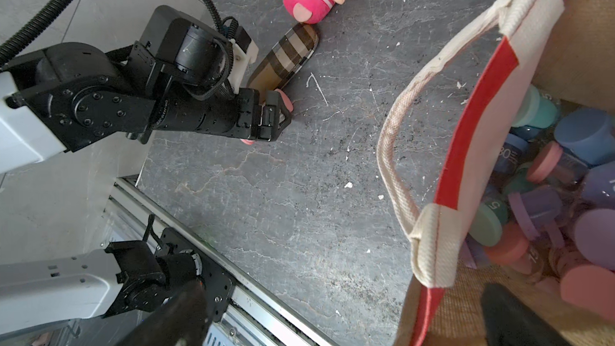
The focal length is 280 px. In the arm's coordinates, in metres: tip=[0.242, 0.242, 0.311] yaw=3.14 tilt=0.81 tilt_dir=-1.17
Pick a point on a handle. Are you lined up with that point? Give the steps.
Handle: at (387, 161)
Spot straight below the gripper: (439, 237)
Gap right in the image ≈ -0.020 m
Gap up in the image ≈ 0.064 m
Image right, in the arm's axes = (cos(yaw), sin(yaw)) = (cos(3.14), sin(3.14)) = (-1.000, 0.002)
Image up, in the arm's axes = (-sin(yaw), cos(yaw)) = (-0.002, -1.000)
Move = gap right × image right + gap up × image up = -0.020 × (-1.000, 0.002) + 0.064 × (-0.002, -1.000) = (0.020, -0.064) m
Target = tip + move = (0.242, 0.242) + (0.020, -0.064) = (0.262, 0.178) m
Distance to move = √(0.020² + (-0.064)²) = 0.067 m
Lined up (within 0.02 m)? 0.067 ≥ 0.02, so no
